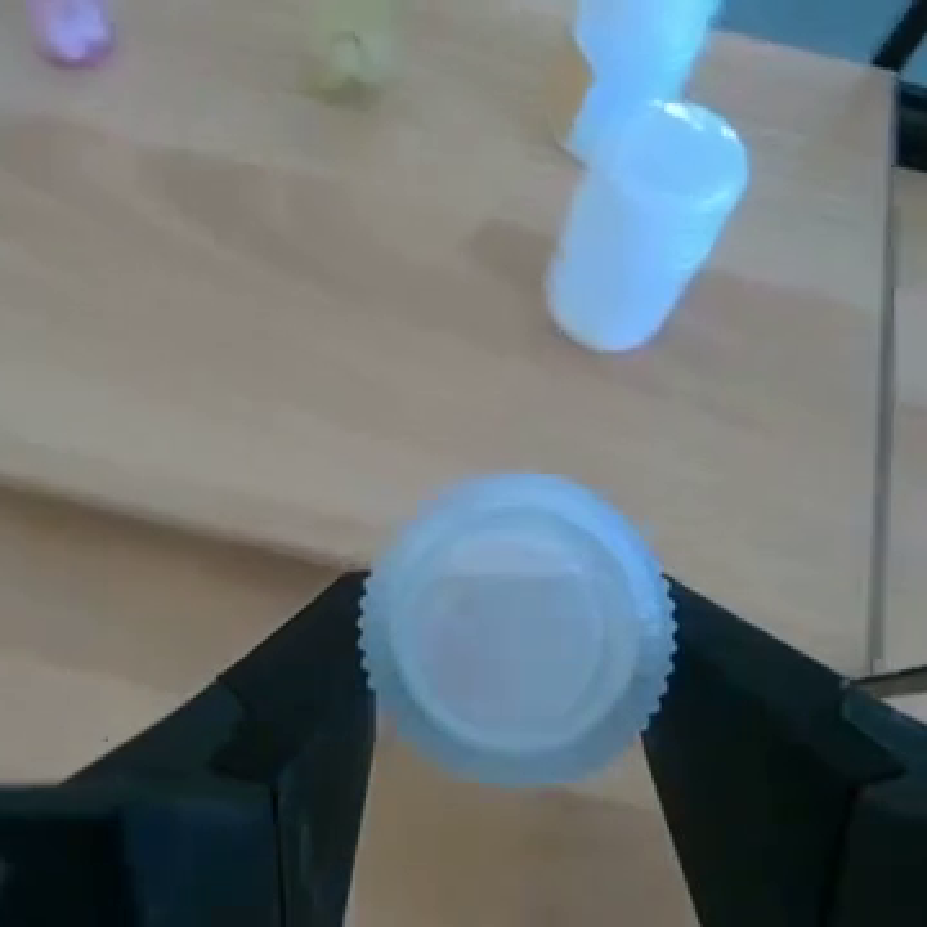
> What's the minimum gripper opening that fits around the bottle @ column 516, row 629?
Side to side, the width of the bottle @ column 516, row 629 is about 3.2cm.
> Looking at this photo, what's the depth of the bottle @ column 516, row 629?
In this image, the depth of the bottle @ column 516, row 629 is roughly 8.3cm.
